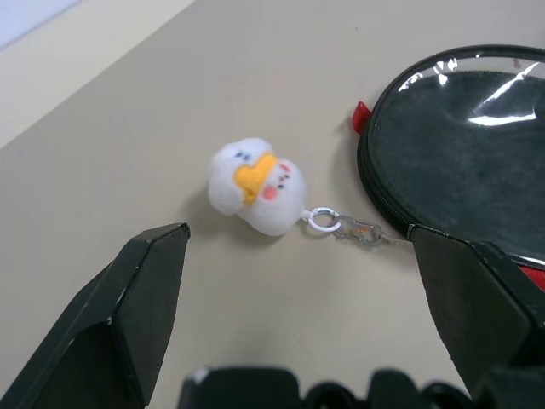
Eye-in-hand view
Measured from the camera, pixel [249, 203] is 19.9 centimetres away.
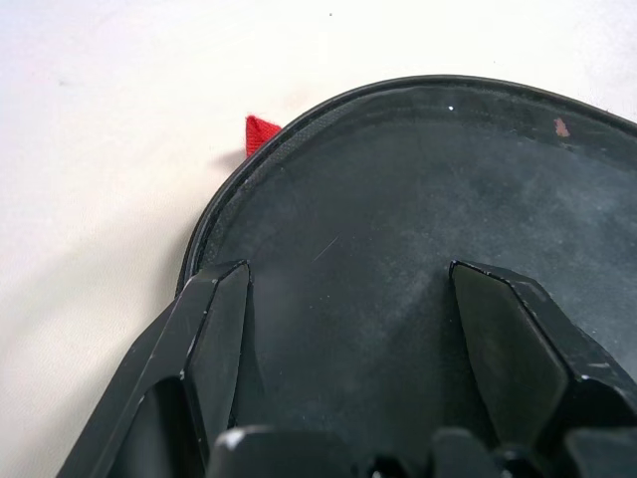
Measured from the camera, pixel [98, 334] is 10.4 centimetres away.
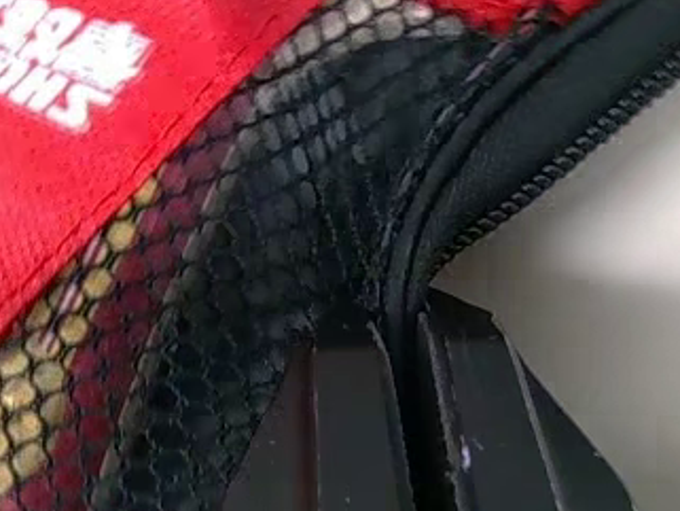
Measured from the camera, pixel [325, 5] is 10.4 centimetres away.
